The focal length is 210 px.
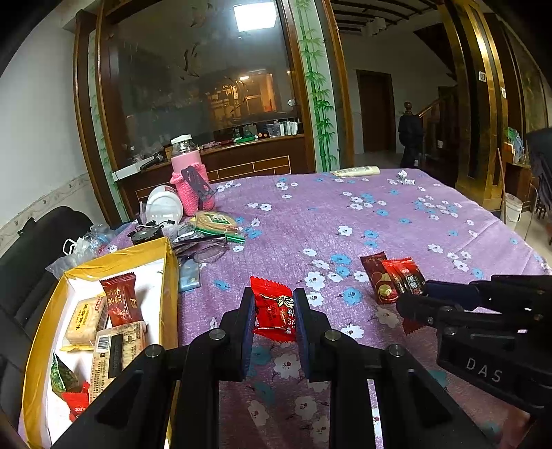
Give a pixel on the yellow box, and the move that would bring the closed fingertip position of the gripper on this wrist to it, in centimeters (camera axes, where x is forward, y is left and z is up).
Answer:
[171, 287], offset (8.7, 11.5, -2.1)

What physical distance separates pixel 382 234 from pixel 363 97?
4.685 m

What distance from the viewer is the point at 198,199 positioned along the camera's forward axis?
1.358ft

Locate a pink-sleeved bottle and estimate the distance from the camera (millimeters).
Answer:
(185,162), 411 millimeters

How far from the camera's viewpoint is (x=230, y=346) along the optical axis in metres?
0.072

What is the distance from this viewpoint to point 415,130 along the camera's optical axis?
2157 mm

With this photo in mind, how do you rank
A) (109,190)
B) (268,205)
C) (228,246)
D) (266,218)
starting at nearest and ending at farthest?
(228,246) → (266,218) → (268,205) → (109,190)

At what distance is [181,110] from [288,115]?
2.220 feet

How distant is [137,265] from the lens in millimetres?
282

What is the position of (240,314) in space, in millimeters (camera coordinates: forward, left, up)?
(92, 14, -35)

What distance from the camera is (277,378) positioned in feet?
0.486

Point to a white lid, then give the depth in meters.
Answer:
[164, 207], 0.398 meters

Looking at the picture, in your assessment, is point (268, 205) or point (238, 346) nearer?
point (238, 346)

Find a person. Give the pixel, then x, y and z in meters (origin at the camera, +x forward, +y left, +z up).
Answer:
(411, 138), at (2.285, -1.962, 1.408)

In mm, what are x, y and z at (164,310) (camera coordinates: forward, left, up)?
(173, 102, -68)

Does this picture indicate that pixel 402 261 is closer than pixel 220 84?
Yes

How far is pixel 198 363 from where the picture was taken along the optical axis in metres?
0.059

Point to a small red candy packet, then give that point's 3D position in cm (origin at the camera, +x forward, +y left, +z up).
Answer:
(274, 311), at (10.4, -0.1, -3.7)

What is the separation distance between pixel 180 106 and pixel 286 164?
785 millimetres

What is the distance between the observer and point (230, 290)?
0.246 m

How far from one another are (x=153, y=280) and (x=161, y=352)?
0.240m

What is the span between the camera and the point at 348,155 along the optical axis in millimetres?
1161

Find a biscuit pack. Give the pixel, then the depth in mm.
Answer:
(216, 221), 349 mm
